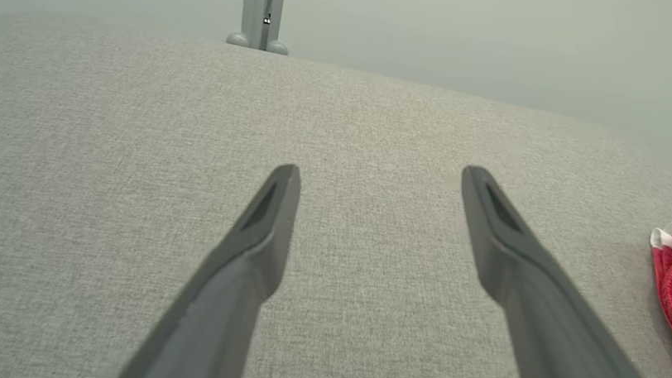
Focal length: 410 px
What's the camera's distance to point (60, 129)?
10.1 inches
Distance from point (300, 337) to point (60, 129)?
7.8 inches
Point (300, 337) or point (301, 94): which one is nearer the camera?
point (300, 337)
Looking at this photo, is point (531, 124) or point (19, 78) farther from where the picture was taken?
point (531, 124)
